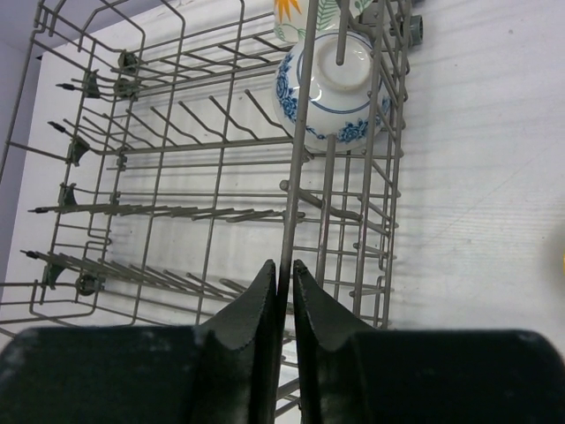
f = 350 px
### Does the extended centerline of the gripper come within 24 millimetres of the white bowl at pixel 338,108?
No.

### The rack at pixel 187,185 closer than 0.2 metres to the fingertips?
No.

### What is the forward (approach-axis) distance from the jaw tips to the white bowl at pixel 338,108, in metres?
0.173 metres.

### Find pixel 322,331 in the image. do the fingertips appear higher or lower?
Higher.

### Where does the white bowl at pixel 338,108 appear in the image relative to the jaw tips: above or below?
Above.

